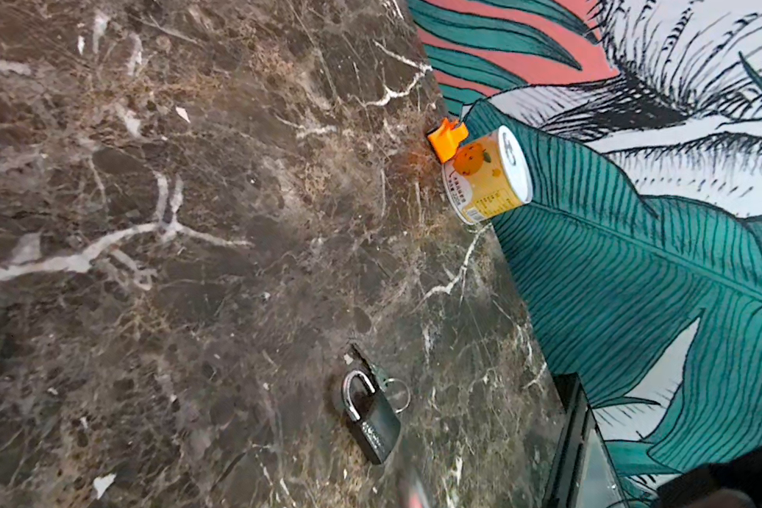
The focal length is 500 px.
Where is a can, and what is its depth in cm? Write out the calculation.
Location: (488, 170)
Edge pixels: (471, 141), (501, 212)
Size in the image = sqrt((501 - 471)^2 + (212 - 141)^2) = 77 px
Real size ≈ 7.1 cm
Depth = focal length * real size / size in the image = 500 * 7.1 / 77 = 46.1 cm
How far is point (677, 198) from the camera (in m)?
0.551
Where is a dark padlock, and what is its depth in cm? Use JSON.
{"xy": [376, 427], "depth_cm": 29.1}
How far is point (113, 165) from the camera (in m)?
0.215
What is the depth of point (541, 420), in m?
0.525
